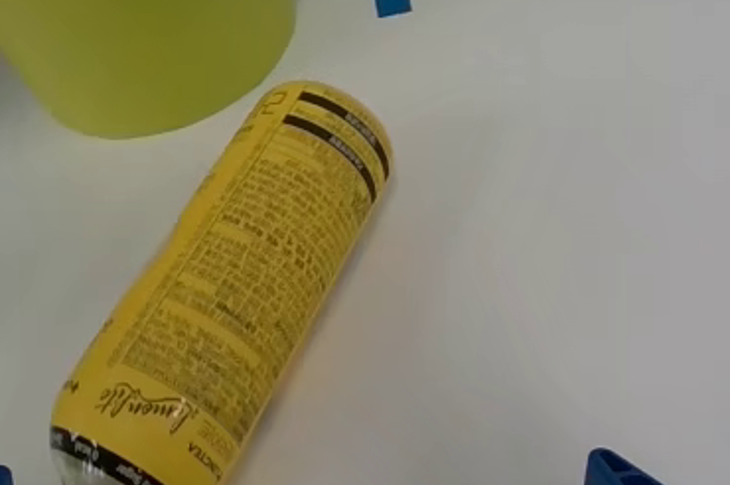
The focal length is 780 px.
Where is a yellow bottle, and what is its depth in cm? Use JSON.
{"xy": [180, 379], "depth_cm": 24.3}
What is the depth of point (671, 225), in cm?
30.8
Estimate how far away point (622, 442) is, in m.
0.261
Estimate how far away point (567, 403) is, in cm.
27.4
